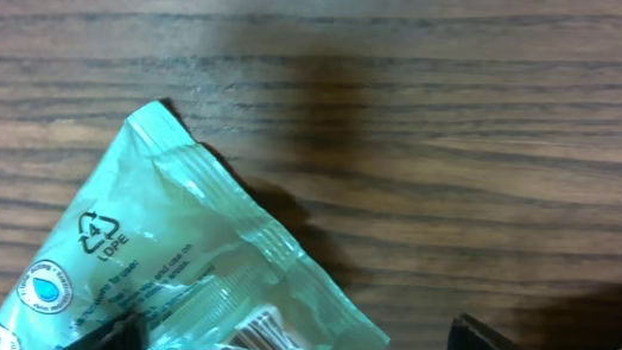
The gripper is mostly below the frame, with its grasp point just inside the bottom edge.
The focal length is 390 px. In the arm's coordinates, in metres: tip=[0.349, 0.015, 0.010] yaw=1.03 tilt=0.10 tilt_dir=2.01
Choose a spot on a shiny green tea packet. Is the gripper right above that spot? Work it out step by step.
Shiny green tea packet: pixel (165, 248)
Going straight down, the gripper lands at: (289, 311)
Offset right in the picture ≈ -0.031 m
Offset up in the picture ≈ 0.020 m
Picture right, in the arm's axes = (cos(yaw), sin(yaw)) = (cos(1.03), sin(1.03)) = (0.515, 0.857)
Picture up, in the arm's axes = (-sin(yaw), cos(yaw)) = (-0.857, 0.515)
Move = offset right × picture right + offset up × picture up = -0.031 × (0.515, 0.857) + 0.020 × (-0.857, 0.515) = (-0.033, -0.016) m
Goal = tip + move = (0.349, 0.015) + (-0.033, -0.016) = (0.316, -0.001) m
Distance to move = √((-0.033)² + (-0.016)²) = 0.037 m
Lined up (within 0.02 m)? 0.037 ≥ 0.02, so no
